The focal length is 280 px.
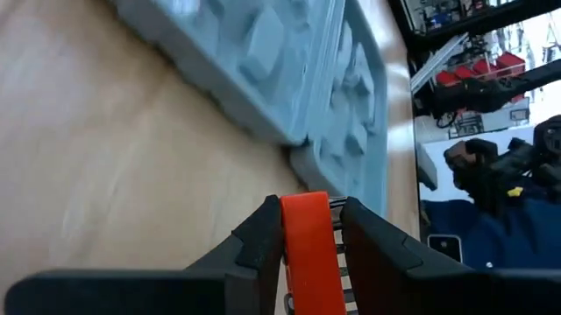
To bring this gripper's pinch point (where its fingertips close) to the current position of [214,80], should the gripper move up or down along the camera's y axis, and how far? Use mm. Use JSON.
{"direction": "up", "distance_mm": 53}

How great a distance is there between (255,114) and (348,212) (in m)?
0.069

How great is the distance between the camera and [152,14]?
0.098 metres

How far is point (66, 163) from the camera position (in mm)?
76

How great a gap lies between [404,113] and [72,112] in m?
0.474

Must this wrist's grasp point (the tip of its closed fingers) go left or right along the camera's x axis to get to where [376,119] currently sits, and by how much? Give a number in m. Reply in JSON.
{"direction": "right", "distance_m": 0.085}

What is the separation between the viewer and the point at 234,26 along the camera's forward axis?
0.135m

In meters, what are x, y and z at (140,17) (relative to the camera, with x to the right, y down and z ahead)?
(-0.050, -0.050, 0.098)

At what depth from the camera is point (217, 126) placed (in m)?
0.126

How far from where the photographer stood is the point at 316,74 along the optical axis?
18.2 cm

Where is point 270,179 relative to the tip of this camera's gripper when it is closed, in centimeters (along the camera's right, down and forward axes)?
(-1.7, -0.9, 4.4)

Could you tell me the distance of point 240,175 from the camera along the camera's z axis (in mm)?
134

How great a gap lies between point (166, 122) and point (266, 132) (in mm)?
55

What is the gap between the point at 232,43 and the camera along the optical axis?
131 millimetres

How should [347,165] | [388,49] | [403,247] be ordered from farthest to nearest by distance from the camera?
[388,49]
[347,165]
[403,247]

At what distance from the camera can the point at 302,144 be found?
0.168 metres

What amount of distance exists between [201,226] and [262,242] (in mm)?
52

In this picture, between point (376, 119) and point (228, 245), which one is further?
point (376, 119)

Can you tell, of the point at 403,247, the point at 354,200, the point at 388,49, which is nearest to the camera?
the point at 403,247

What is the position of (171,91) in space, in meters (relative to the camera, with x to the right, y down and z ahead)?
(-0.042, -0.026, 0.107)

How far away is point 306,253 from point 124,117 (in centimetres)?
7.2

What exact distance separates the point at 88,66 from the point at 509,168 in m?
0.732

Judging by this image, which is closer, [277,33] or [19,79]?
[19,79]

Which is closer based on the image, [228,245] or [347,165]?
[228,245]

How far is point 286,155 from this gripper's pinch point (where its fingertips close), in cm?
6.5

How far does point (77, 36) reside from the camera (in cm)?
8.2

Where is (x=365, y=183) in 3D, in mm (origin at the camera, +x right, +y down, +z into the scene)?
(74, 20, 255)
